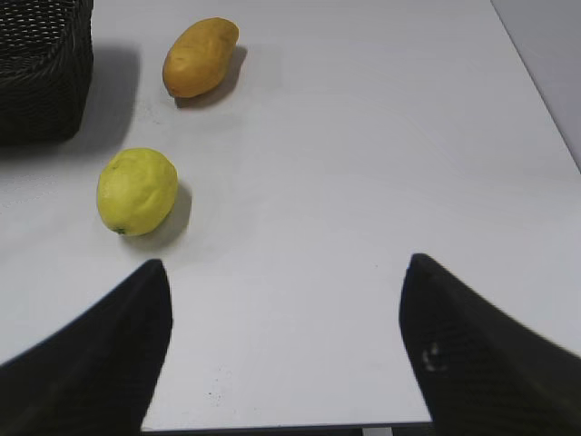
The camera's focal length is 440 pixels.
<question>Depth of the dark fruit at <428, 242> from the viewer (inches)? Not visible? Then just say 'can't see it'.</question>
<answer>can't see it</answer>
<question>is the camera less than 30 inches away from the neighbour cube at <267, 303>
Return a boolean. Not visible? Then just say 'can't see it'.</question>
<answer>can't see it</answer>
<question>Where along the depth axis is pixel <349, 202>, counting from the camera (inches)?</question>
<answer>about 16.6 inches</answer>
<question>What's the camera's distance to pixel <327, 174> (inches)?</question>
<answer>about 17.5 inches</answer>
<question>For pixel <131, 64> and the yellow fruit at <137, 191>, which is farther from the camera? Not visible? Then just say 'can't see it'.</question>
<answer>pixel <131, 64></answer>
